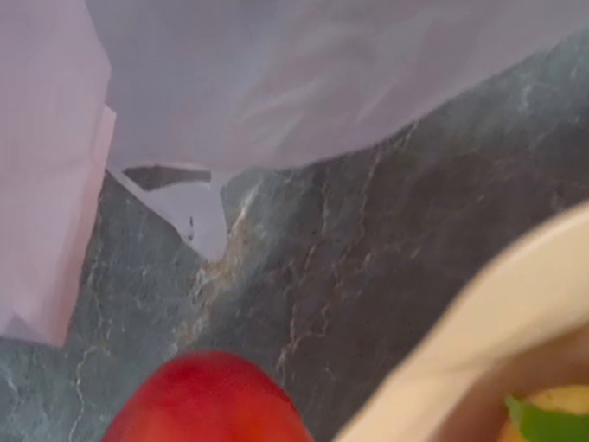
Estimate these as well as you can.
The distance between the camera and the surface at 459,233 comes out to 17.2 cm.
Ranking the surface at 191,397 and the surface at 559,33 by depth, the farther comes out as the surface at 559,33.
In this image, the depth of the surface at 573,112 is roughly 16.7 cm.
The surface at 139,67 has a depth from the camera of 16.9 cm.
Along the camera's viewing axis, the surface at 253,190 is 17.3 cm out.
The actual distance between the surface at 392,213 and the surface at 253,190 is close to 4.0 cm.
The surface at 392,213 appears at a camera distance of 17.2 cm.
